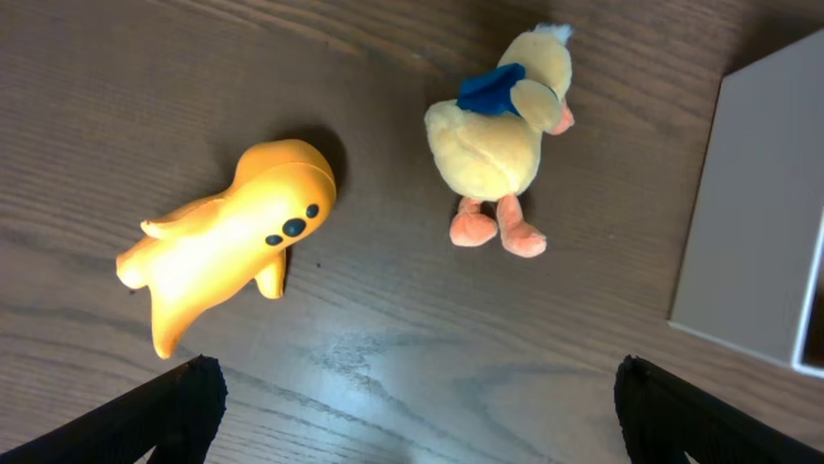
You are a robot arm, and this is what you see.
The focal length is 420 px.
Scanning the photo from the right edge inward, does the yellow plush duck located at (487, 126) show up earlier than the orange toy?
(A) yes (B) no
(A)
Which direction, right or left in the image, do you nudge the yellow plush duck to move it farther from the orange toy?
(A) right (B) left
(A)
